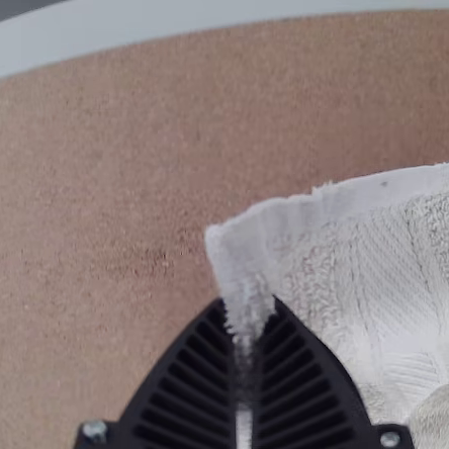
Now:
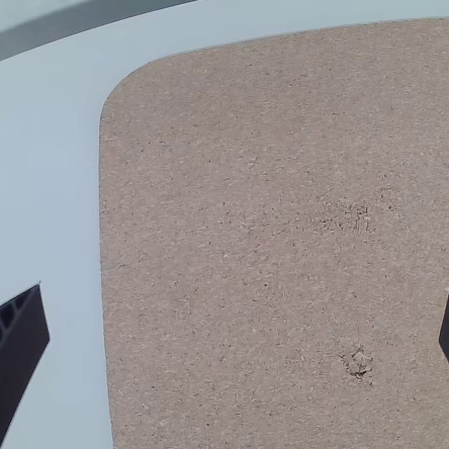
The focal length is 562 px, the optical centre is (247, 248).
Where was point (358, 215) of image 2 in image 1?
[155, 261]
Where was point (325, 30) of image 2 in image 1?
[131, 46]
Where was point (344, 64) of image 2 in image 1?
[148, 85]
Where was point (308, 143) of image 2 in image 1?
[104, 180]
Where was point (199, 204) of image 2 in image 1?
[0, 253]
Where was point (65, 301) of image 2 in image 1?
out of view
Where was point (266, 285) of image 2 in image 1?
[65, 337]
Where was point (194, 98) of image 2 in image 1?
out of view
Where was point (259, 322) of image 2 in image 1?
[62, 374]
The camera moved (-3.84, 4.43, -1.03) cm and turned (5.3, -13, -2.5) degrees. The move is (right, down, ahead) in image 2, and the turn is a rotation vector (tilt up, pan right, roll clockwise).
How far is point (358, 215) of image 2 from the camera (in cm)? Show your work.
Same point in image 1: (155, 261)
Lens distortion: small
Corrected for the turn = (155, 261) rotated by (-5.3, 13, 2.5) degrees = (282, 312)
Shift in y = 312 - 215 = 97 px
Pixels from centre = 312 - 248 = 64 px
Depth = (focal length × move down - pixels from centre × move ahead) / shift = (562 × 4.43 - 64 × (-1.03)) / 97 = (2489.66 - (-65.92)) / 97 = 2555.58 / 97 = 26.3 cm
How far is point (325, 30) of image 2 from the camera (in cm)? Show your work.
Same point in image 1: (131, 46)
Lens distortion: too large to triangulate
Depth by eye ≈ 30.3 cm
